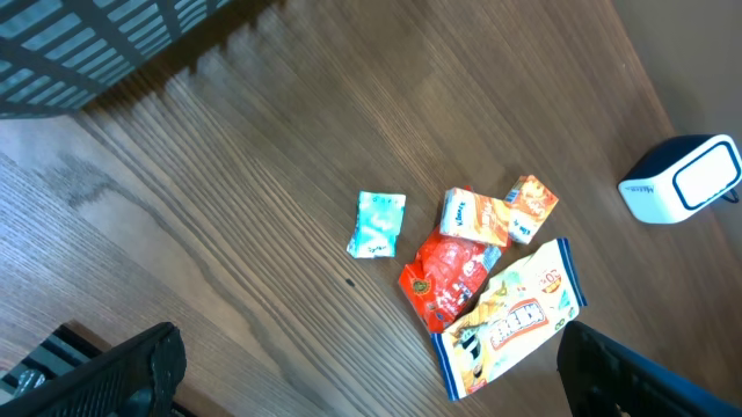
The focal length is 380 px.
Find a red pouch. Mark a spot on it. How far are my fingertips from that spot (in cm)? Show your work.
Where the fingertips would meet: pixel (367, 343), depth ≈ 9.5 cm
Red pouch: pixel (442, 278), depth ≈ 43.0 cm
Ahead = object depth − fingertip depth = 43.0 − 9.5 = 33.5 cm
Right of the fingertips ≈ 8.2 cm
Down from the fingertips ≈ 4.5 cm
Total distance = √(ahead² + right² + down²) = √(33.5² + 8.2² + 4.5²) = 34.8 cm
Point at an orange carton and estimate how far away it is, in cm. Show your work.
Position in the image: (531, 200)
Edges: (507, 196), (542, 222)
Apparent size = √((542 − 507)² + (222 − 196)²) = 44 px
True size ≈ 5.5 cm
Distance from the camera = focal length × true size ÷ apparent size = 380 × 5.5 ÷ 44 = 47.5 cm
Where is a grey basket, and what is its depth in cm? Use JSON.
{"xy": [75, 42], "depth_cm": 20.5}
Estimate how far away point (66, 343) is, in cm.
33.7
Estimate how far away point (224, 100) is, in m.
0.366
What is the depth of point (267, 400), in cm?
41.7
